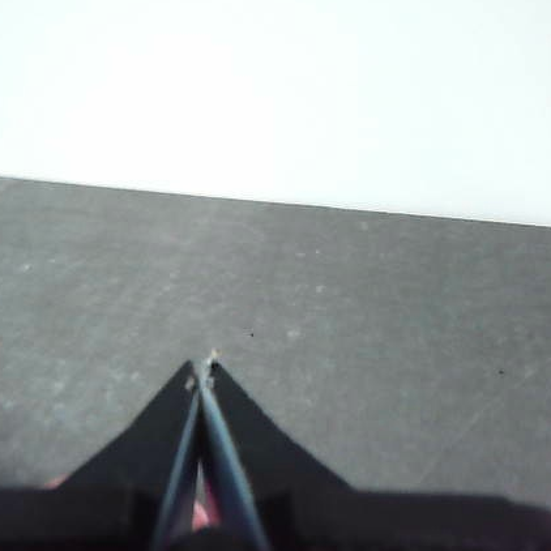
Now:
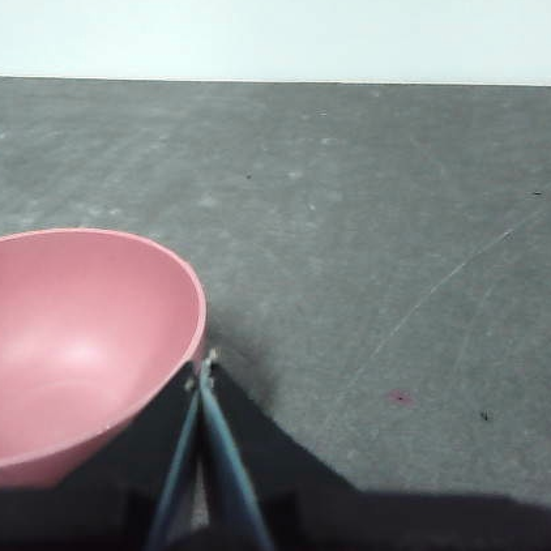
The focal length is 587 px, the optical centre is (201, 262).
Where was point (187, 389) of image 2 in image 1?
on the gripper
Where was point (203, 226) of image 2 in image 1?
hidden
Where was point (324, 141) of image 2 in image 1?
[320, 289]
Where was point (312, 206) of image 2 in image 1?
[310, 379]
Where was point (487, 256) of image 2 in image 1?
[460, 453]
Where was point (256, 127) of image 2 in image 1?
[258, 266]
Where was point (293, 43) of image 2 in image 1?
[291, 170]
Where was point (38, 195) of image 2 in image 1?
[65, 351]
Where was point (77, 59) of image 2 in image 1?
[90, 168]
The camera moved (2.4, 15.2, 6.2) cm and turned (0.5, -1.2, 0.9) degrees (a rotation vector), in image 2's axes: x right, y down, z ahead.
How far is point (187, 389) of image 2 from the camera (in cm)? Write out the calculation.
Match in image 1: it moves with the camera, so can't triangulate
Depth by eye ≈ 11.3 cm
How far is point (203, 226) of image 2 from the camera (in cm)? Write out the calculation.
Match in image 1: hidden, so can't triangulate
Depth by eye ≈ 45.0 cm
